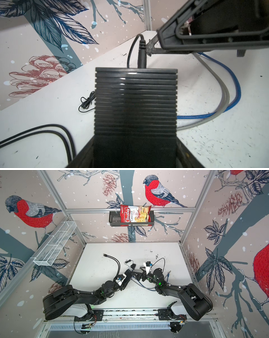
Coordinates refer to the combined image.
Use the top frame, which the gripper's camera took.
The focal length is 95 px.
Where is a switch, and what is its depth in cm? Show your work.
Location: (135, 94)
Edge pixels: (95, 117), (176, 119)
Span in pixels = √((176 - 95)² + (119 - 117)²) = 81 px
Physical span ≈ 6.3 cm
Distance from the camera = focal length × physical span / span in pixels = 95 × 6.3 / 81 = 7.4 cm
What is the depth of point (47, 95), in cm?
37.0
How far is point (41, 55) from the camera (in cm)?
42.5
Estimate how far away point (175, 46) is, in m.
0.075
